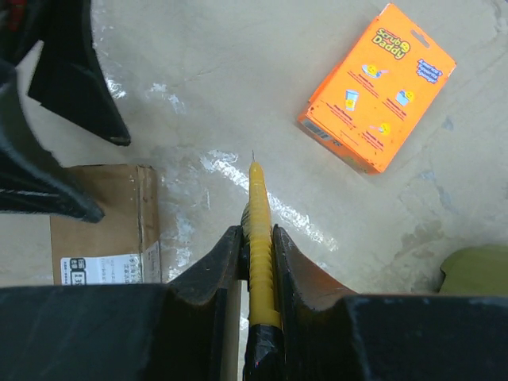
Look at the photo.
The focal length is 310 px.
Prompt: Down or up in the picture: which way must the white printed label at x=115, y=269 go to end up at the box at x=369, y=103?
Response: up

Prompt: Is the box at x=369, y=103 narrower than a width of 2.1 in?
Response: no

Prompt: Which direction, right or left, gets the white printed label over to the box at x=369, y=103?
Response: right

